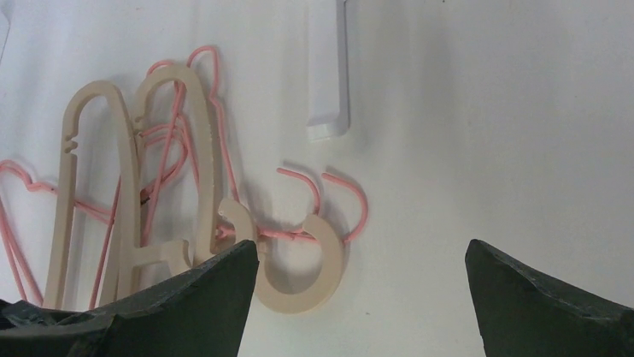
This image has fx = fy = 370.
Question: Q: how far are the fingertips from the beige hook located at [285, 303]?
Answer: The distance separating the beige hook located at [285, 303] from the fingertips is 15 cm.

